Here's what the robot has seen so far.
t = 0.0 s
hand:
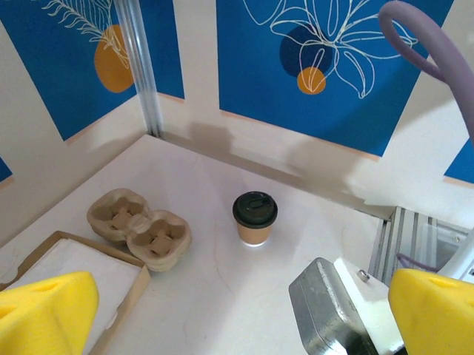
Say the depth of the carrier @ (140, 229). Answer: I'd estimate 56.4 centimetres.
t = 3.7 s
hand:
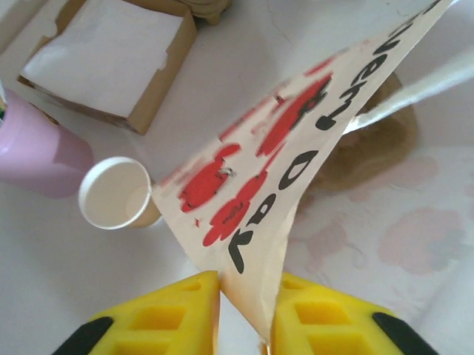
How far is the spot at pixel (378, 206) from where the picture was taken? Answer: That's 38.2 centimetres.
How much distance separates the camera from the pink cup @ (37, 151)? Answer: It's 35.5 centimetres away.
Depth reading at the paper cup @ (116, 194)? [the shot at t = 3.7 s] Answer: It's about 39.8 centimetres away.
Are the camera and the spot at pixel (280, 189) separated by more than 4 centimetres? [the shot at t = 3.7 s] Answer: Yes.
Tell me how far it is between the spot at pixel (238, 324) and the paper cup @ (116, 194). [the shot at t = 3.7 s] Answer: That's roughly 23.4 centimetres.
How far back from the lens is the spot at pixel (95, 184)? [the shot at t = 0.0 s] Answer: Looks like 74.7 centimetres.
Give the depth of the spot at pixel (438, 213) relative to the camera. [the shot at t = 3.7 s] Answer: Approximately 37.0 centimetres.
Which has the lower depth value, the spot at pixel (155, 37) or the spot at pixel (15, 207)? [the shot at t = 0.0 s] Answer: Pretty sure it's the spot at pixel (15, 207).
